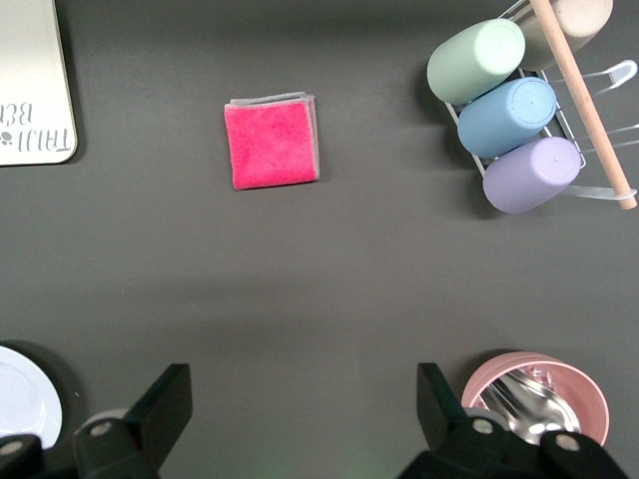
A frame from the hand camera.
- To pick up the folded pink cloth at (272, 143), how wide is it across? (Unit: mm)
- 122 mm
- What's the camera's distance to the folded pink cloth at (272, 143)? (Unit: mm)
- 534 mm
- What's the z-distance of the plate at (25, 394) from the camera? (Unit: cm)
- 62.3 cm
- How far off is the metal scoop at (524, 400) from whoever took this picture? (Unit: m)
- 0.567 m
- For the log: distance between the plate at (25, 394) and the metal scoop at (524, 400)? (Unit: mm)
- 785 mm
